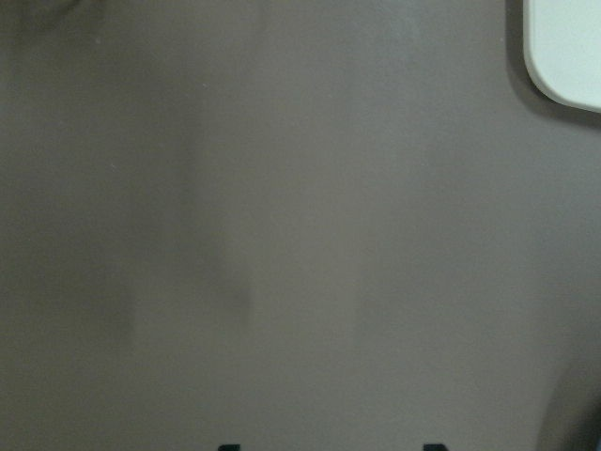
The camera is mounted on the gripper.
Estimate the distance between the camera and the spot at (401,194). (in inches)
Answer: 10.4
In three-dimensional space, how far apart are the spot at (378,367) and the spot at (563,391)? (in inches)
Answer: 5.0
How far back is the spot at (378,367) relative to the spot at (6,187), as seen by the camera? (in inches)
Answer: 1.3
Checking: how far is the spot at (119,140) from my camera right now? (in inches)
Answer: 9.0
